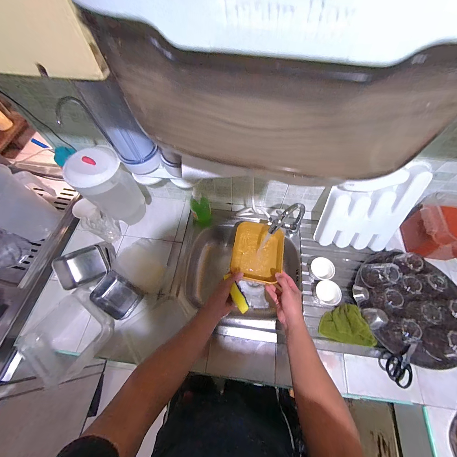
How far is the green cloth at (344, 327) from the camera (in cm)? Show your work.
Endpoints: (317, 330), (377, 340)
True size ≈ 18.6 cm
Size in pixels = √((377 - 317)² + (340 - 330)²) = 61 px
Focal length ≈ 210 px
Depth = focal length × true size / size in pixels = 210 × 18.6 / 61 = 64.0 cm
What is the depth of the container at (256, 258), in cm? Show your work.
Endpoints: (258, 222), (258, 283)
True size ≈ 20.4 cm
Size in pixels = 283 - 222 = 61 px
Depth = focal length × true size / size in pixels = 210 × 20.4 / 61 = 70.2 cm
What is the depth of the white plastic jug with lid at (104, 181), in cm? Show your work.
Endpoints: (73, 154), (144, 215)
True size ≈ 33.1 cm
Size in pixels = √((144 - 73)² + (215 - 154)²) = 94 px
Depth = focal length × true size / size in pixels = 210 × 33.1 / 94 = 73.9 cm
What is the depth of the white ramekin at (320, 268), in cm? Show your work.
Endpoints: (309, 268), (335, 268)
True size ≈ 8.8 cm
Size in pixels = 335 - 309 = 26 px
Depth = focal length × true size / size in pixels = 210 × 8.8 / 26 = 71.1 cm
